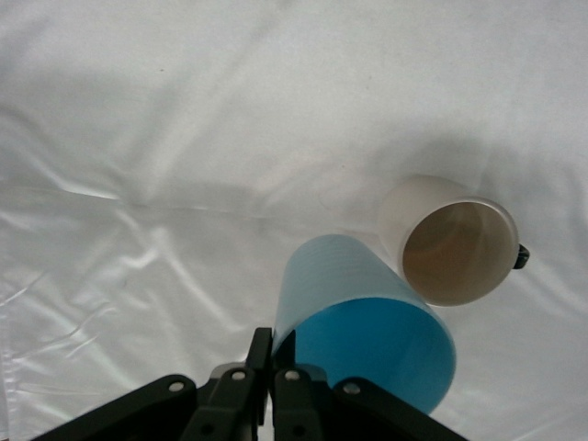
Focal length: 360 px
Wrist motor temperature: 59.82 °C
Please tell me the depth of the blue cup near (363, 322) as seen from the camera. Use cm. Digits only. 21.3
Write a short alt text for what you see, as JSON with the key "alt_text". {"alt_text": "A black gripper at the rim of a blue cup, next to a pale mug with a dark handle on a wrinkled white cloth."}
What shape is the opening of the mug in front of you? Round
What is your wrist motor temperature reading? 59.82 °C
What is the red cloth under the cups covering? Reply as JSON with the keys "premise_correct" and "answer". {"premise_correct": false, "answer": "The cloth under the cups is white, not red, and what it covers can't be seen."}
